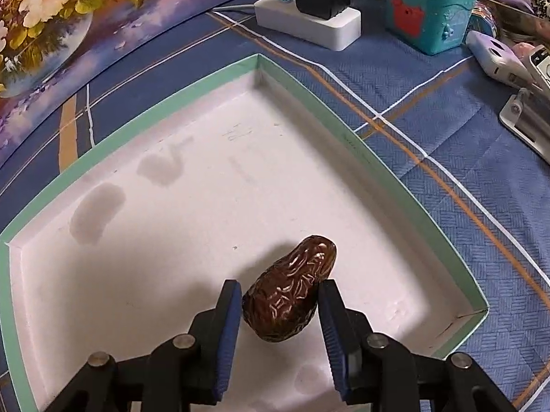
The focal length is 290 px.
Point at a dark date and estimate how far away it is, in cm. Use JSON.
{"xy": [279, 303], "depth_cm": 11.6}
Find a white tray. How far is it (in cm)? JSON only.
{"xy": [215, 182], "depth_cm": 18.7}
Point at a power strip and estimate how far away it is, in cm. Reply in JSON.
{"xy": [277, 12], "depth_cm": 24.3}
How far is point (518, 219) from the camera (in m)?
0.143
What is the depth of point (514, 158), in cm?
16.3
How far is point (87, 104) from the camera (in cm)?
26.5
